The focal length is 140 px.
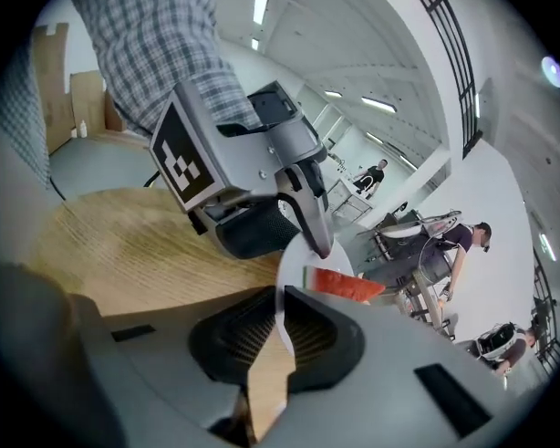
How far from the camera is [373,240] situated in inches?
92.25

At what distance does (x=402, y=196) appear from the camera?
79.26 inches

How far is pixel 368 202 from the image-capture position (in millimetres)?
2035

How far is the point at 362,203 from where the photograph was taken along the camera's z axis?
81.23 inches

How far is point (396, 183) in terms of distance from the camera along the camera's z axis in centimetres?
461.8

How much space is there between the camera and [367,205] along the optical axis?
209.2 cm
